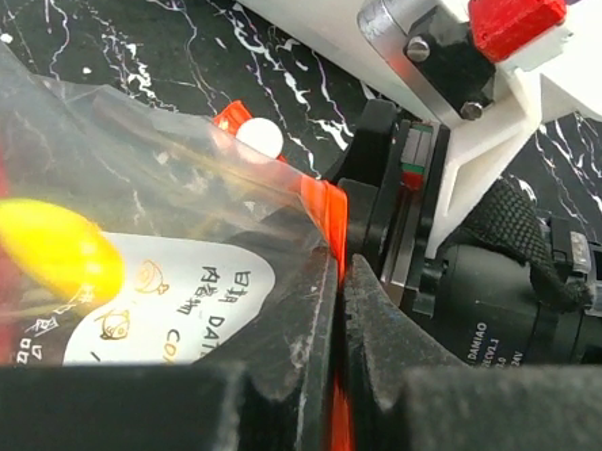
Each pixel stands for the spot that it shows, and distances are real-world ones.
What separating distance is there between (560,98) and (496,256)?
0.898 ft

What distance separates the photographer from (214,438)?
3.5 centimetres

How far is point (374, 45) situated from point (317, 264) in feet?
0.176

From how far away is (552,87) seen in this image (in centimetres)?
39.2

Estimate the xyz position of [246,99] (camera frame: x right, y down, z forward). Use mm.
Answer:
(-40, -94, 436)

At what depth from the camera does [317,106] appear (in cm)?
46.7

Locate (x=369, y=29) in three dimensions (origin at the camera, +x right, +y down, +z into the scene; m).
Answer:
(0.016, -0.047, 0.136)

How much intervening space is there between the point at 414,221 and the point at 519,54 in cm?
5.8

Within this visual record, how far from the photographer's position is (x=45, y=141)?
0.326 meters

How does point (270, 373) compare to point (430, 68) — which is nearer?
point (270, 373)

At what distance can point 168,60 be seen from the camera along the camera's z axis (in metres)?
0.415

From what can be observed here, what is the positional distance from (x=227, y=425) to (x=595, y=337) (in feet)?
0.544

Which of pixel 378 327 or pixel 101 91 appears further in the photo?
pixel 101 91

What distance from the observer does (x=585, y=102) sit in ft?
1.295

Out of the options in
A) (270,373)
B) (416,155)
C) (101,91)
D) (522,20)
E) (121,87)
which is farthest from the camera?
(121,87)

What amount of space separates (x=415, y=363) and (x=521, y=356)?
4.54 inches

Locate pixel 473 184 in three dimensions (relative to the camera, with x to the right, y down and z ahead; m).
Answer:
(0.048, -0.011, 0.159)

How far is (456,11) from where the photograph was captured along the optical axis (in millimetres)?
125

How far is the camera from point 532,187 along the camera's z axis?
1.855 ft

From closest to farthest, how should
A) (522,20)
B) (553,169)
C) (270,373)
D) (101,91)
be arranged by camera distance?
1. (270,373)
2. (522,20)
3. (101,91)
4. (553,169)

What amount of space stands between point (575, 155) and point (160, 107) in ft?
1.481

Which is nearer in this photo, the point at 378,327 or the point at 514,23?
the point at 378,327

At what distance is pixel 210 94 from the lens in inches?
16.65
